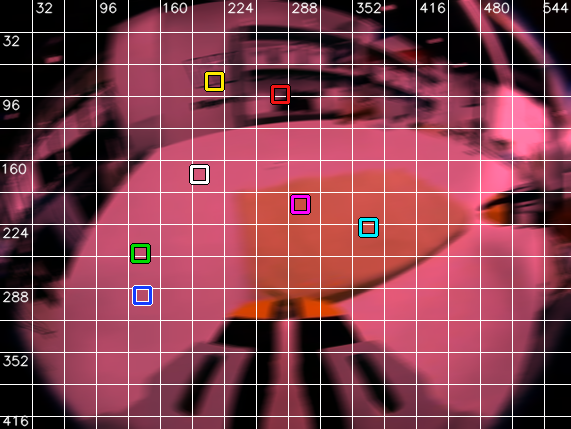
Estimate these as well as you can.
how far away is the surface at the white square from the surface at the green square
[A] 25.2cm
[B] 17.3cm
[A]
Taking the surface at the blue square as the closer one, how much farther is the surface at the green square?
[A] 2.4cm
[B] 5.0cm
[B]
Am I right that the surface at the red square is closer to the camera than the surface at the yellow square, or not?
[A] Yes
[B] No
[B]
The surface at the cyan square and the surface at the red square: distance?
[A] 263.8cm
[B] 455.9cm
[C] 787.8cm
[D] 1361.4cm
[A]
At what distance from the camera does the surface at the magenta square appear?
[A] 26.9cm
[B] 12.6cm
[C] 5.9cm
[A]
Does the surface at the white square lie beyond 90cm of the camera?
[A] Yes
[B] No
[B]
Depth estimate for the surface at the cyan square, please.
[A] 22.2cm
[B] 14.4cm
[A]
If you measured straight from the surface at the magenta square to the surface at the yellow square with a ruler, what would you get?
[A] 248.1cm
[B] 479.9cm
[A]
